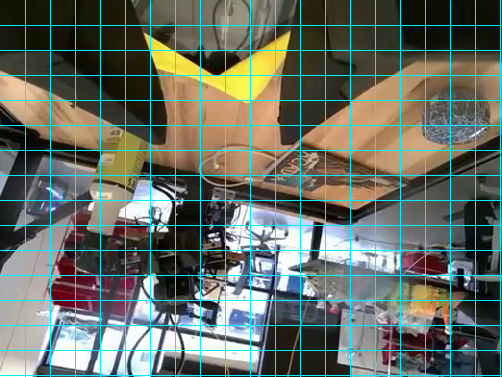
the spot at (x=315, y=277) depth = 2.54 m
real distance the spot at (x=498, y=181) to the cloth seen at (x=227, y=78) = 2.60 m
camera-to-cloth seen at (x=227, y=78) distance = 0.38 m
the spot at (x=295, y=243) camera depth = 4.18 m
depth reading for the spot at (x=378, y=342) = 3.97 m
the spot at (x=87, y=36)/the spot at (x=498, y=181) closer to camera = The spot at (x=87, y=36)
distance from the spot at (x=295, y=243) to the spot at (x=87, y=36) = 4.21 m
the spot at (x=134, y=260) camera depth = 0.57 m
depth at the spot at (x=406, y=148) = 0.48 m
